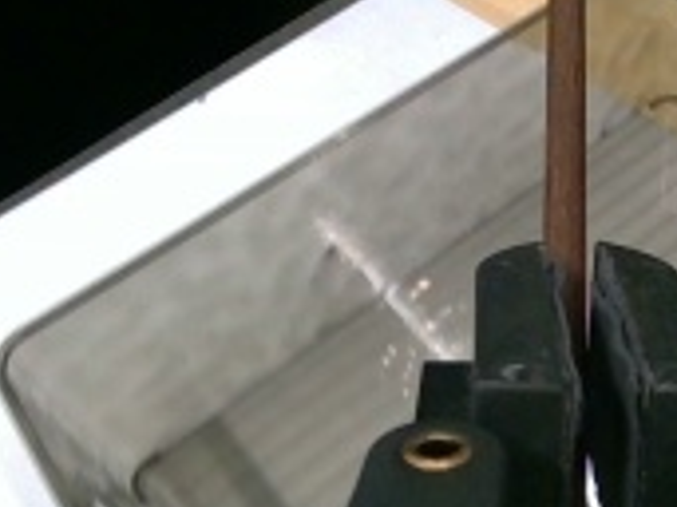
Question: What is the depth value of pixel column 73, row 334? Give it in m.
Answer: 0.249 m.

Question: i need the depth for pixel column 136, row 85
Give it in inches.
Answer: 24.9 in.

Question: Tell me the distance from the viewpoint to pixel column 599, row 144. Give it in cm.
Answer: 33.2 cm.

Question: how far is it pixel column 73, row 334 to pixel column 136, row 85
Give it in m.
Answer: 0.413 m.

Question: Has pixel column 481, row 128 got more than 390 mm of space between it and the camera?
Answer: No.

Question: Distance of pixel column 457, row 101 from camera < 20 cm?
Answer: No.

